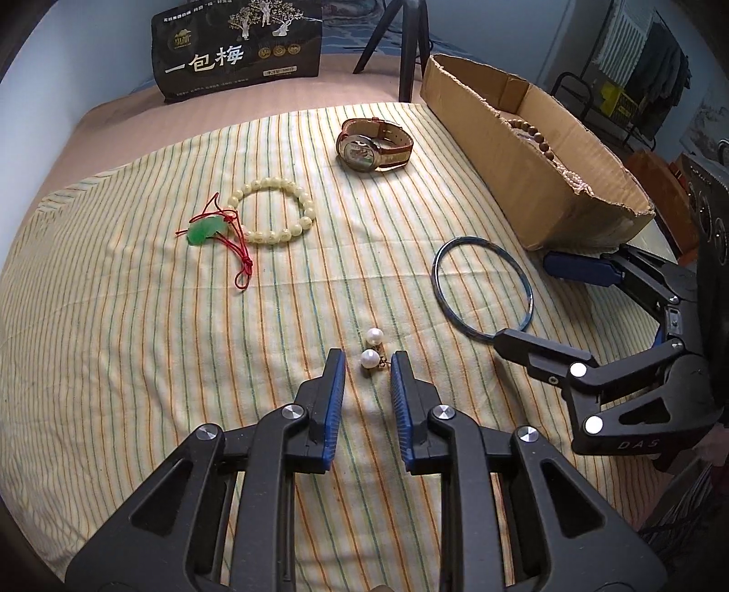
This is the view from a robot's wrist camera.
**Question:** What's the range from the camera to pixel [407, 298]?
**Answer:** 14.4 centimeters

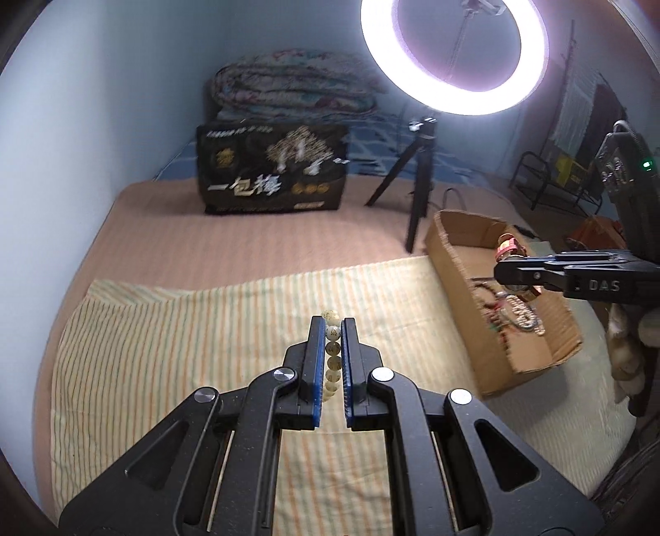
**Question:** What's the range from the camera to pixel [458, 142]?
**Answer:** 157.2 centimeters

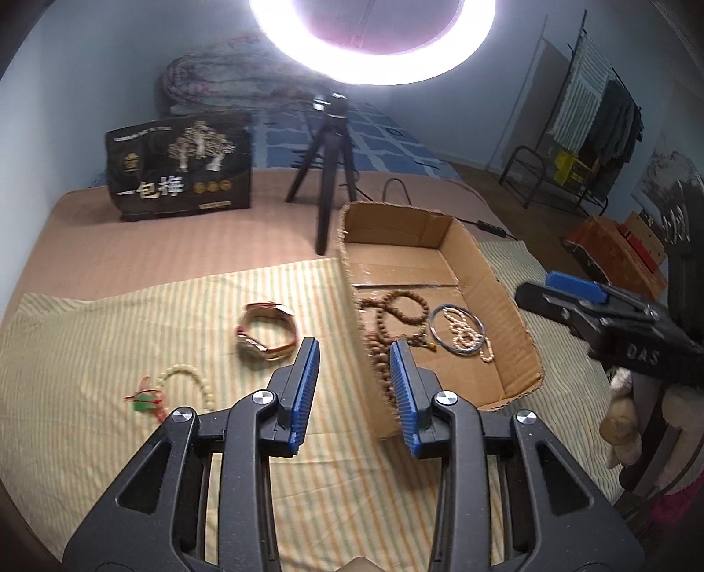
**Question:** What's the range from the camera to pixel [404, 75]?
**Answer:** 23.2 centimeters

